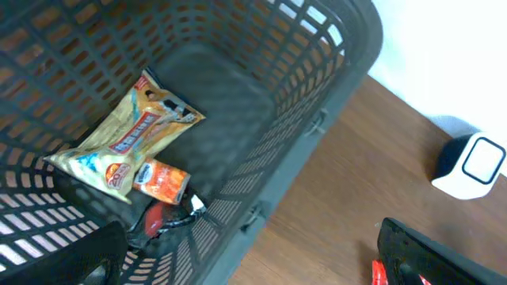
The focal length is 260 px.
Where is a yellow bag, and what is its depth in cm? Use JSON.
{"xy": [127, 142], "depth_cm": 37.8}
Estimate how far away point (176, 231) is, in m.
0.405
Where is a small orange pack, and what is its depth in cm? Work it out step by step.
Position in the image: (162, 182)
Endpoints: (137, 172), (184, 190)
Span in the image = sqrt((184 - 137)**2 + (190 - 172)**2) = 50 px
Physical span ~ 7.2 cm
Depth = focal length * physical span / span in the image = 260 * 7.2 / 50 = 37.4 cm
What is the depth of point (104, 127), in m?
0.399
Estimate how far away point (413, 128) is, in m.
0.602
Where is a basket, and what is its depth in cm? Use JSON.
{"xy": [333, 119], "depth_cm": 23.4}
